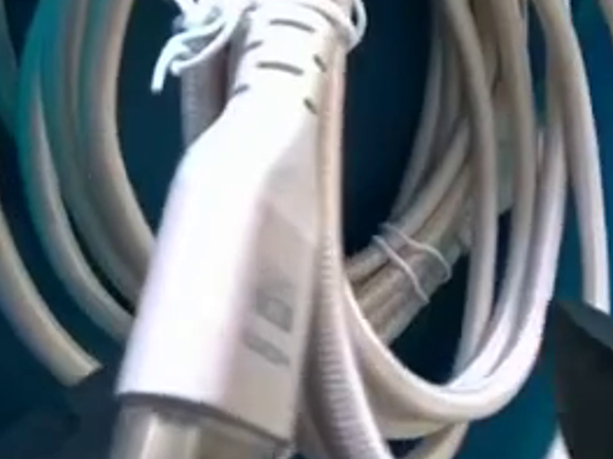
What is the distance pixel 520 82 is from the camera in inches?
7.45

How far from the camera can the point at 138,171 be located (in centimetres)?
17.5

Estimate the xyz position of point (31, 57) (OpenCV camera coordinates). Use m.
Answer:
(-0.052, -0.033, 0.143)

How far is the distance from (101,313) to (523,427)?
4.94 inches

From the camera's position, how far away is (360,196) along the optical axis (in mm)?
207

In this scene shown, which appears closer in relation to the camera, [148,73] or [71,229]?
[71,229]

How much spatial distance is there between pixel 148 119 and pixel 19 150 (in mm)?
36

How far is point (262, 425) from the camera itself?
75 millimetres

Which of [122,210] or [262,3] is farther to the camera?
[122,210]

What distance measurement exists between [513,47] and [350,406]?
0.12m

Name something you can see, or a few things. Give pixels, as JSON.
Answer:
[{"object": "white coiled USB cable", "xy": [336, 129]}]

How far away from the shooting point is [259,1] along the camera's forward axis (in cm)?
9.6

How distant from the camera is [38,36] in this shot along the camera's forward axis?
14.2 cm

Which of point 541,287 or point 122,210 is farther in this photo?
point 541,287

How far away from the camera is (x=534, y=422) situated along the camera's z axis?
212mm

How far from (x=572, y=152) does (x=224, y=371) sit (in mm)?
143

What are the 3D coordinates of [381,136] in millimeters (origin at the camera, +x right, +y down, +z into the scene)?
(21, -26, 207)

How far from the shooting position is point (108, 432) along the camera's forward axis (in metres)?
0.07
